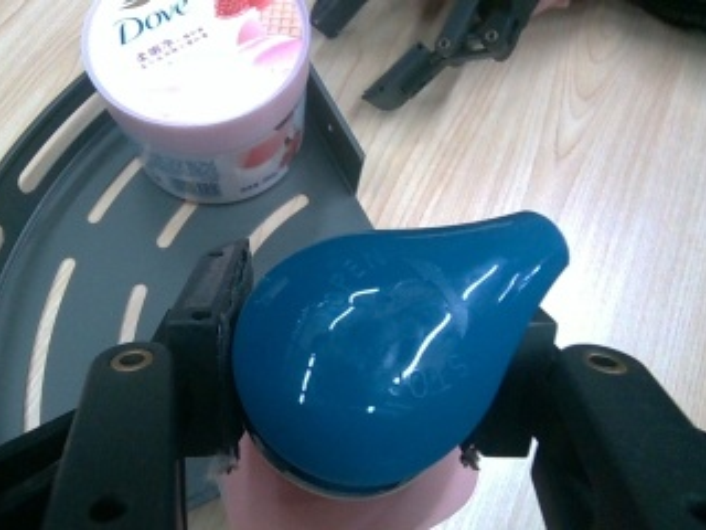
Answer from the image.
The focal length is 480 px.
- What width must the gripper clear to close on the glossy blue drop-shaped cap? Measure in centimetres.
- About 4.6 cm
- What's the camera's distance to the glossy blue drop-shaped cap? Measure in centimetres.
- About 7.5 cm
- Looking at this photo, what's the depth of the pink Dove jar? Measure in centimetres.
- About 19.5 cm
